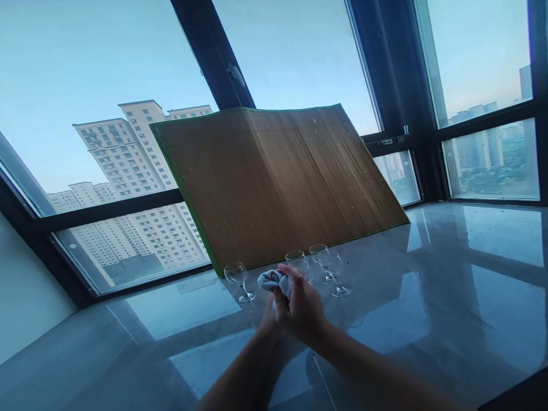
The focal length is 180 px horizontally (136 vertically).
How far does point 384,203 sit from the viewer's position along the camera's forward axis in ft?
2.507

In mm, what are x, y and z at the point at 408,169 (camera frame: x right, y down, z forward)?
(767, -268, 951)

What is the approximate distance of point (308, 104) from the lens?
84.2 centimetres

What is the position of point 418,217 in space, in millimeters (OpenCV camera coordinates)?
(886, 100, 1012)

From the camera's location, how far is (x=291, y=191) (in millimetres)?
716

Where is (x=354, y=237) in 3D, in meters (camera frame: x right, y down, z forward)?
(0.343, 0.178, 0.721)

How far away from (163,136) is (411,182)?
1.259 m

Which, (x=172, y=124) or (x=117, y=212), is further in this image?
(x=117, y=212)

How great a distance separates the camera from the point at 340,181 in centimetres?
76.2

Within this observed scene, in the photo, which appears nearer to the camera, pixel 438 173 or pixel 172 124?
pixel 172 124

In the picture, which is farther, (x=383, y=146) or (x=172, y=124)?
(x=383, y=146)

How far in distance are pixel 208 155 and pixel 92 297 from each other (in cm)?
95.5

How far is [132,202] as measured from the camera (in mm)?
810

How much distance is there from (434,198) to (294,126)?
94.2 cm

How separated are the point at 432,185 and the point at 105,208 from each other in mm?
1587

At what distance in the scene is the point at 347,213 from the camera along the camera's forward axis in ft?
2.395

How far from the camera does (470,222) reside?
0.894 metres

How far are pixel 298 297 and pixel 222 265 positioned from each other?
50.5cm

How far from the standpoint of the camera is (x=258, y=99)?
33.69 inches

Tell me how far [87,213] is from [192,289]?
60.7 centimetres

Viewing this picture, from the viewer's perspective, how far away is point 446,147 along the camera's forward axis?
820mm
